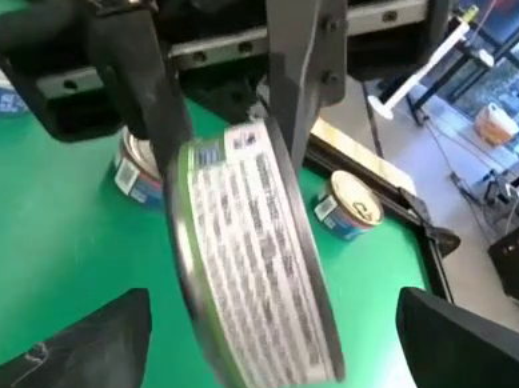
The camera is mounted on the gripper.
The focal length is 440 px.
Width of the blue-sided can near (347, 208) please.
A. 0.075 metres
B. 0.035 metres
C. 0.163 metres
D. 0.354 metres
A
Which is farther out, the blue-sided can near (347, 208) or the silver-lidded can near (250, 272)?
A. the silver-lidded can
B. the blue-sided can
B
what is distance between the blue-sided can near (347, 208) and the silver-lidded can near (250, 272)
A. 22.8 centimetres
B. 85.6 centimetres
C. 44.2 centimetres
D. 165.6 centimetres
C
